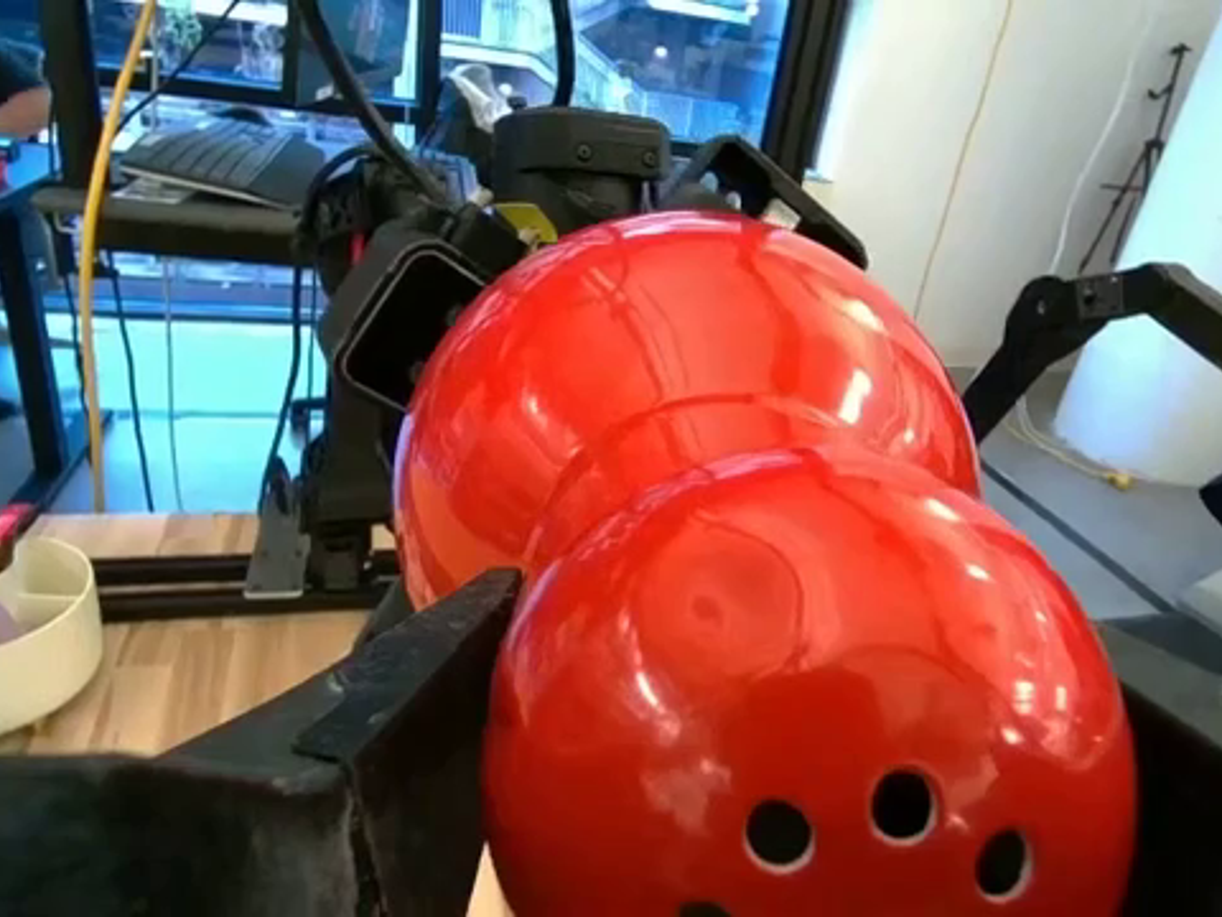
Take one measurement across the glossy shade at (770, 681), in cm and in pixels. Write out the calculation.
Actual size ~ 5.5 cm
Opposite edges: (495, 681), (1113, 681)
Size in the image = 1113 - 495 = 618 px
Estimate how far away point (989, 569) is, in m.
0.07
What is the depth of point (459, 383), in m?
0.13
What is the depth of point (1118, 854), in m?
0.07
